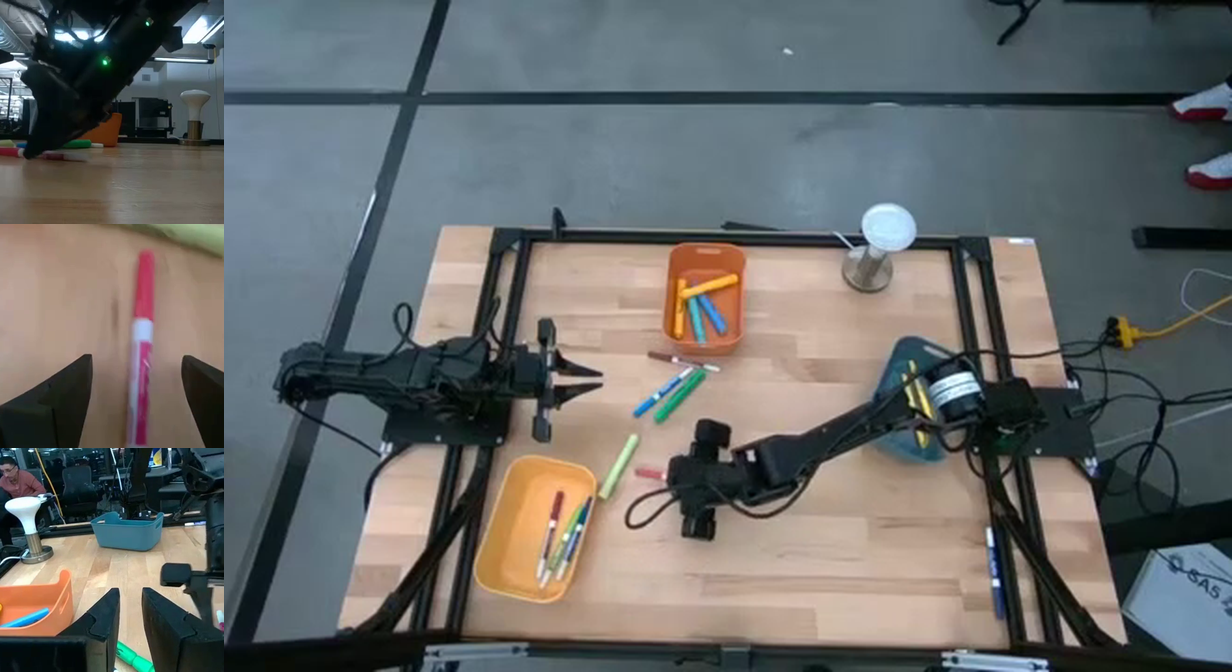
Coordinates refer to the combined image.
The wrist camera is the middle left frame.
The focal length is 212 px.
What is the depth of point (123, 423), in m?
0.109
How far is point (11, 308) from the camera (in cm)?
12.6
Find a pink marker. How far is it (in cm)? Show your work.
Location: (141, 326)
Opposite edges: (130, 350), (151, 350)
Size in the image = 151 − 130 = 21 px
Actual size ≈ 1.2 cm
Depth = focal length × actual size ÷ size in the image = 212 × 1.2 ÷ 21 = 12.1 cm
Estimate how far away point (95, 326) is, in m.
0.126
